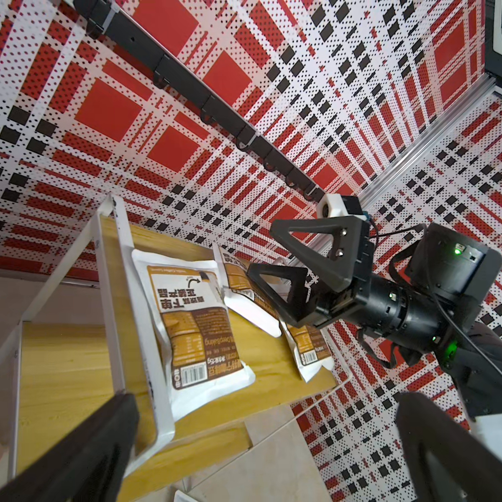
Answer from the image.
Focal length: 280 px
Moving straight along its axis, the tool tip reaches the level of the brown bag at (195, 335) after 10.2 cm.
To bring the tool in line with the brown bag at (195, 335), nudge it left.
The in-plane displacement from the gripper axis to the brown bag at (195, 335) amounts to 5.4 cm left and 6.5 cm down.
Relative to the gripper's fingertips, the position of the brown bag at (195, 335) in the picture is higher.
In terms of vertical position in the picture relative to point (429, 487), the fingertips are further up.
